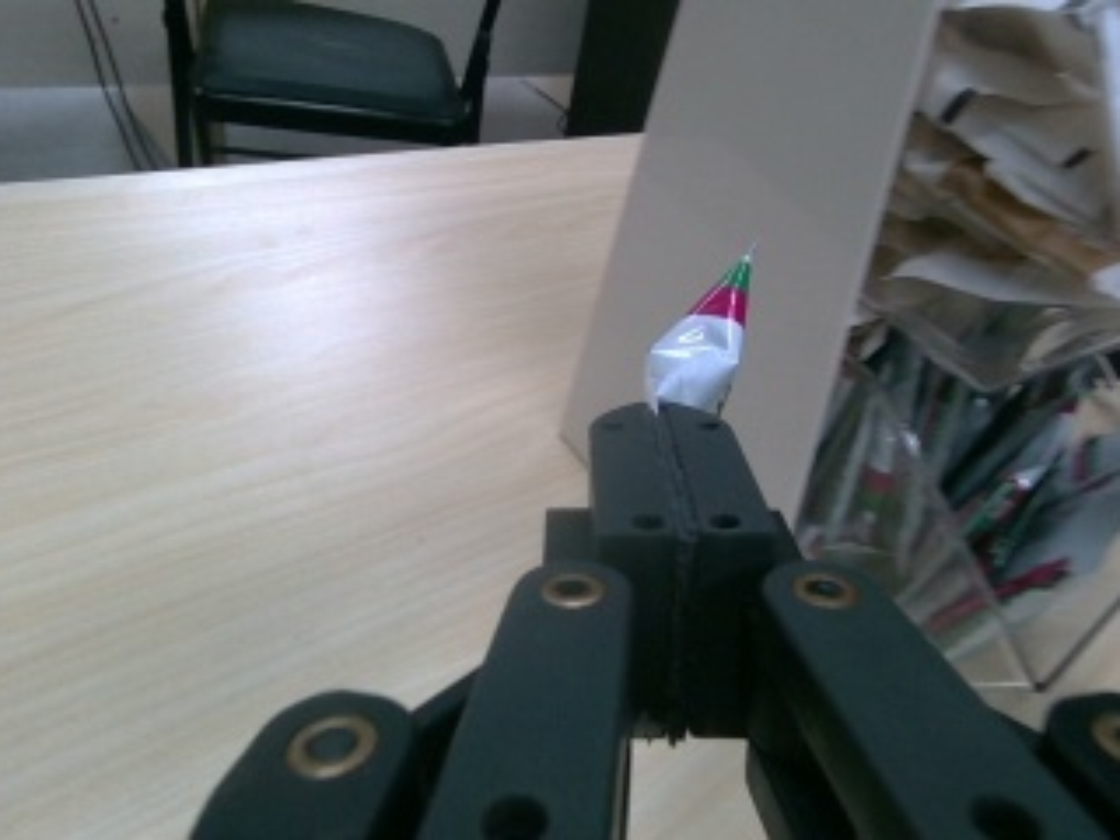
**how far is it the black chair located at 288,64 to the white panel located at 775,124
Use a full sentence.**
Measured in 3D, the distance from the black chair located at 288,64 to the white panel located at 775,124 is 1.108 meters.

